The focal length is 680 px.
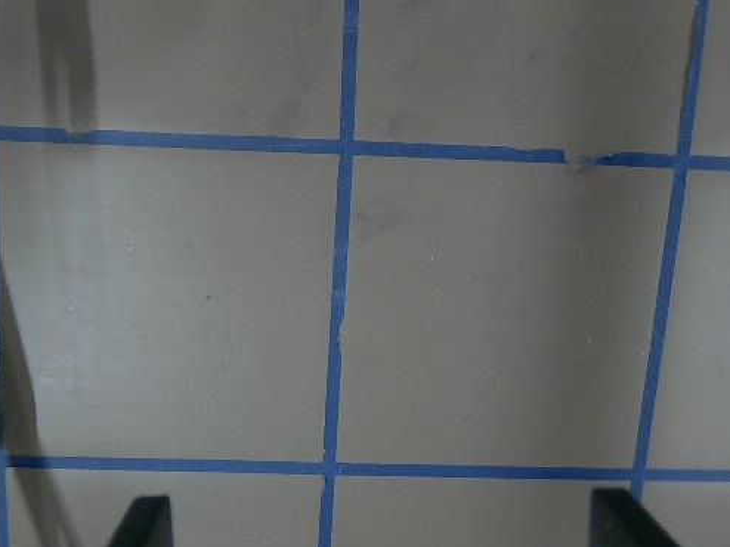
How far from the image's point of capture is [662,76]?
1.572 feet

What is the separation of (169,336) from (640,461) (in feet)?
1.212

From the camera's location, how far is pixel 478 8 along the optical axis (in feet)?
1.507

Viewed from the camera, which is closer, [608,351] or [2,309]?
[2,309]

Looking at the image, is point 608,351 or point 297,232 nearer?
point 297,232

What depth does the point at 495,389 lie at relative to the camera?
0.517 metres

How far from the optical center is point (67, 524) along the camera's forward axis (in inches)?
20.08

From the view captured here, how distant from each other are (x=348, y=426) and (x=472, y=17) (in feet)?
0.998

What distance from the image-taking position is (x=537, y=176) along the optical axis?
1.596ft

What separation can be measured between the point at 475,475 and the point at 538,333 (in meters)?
0.120

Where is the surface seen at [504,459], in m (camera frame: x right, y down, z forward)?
(0.106, 0.141, 0.528)

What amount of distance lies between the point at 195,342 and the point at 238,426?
0.235 feet

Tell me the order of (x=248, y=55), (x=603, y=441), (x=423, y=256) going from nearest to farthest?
(x=248, y=55) < (x=423, y=256) < (x=603, y=441)

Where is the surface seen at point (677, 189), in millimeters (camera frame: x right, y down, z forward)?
(223, -60, 497)

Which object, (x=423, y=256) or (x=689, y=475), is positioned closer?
(x=423, y=256)

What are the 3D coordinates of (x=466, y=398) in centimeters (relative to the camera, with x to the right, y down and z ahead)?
(7.5, 9.3, 51.6)

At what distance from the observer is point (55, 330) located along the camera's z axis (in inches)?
18.90

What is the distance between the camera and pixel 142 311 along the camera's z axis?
483 mm

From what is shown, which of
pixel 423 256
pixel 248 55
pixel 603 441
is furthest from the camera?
pixel 603 441

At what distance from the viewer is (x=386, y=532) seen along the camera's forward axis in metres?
0.533

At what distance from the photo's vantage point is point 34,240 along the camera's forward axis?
0.466 metres

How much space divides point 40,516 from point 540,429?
382 millimetres

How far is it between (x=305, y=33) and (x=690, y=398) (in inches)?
15.42
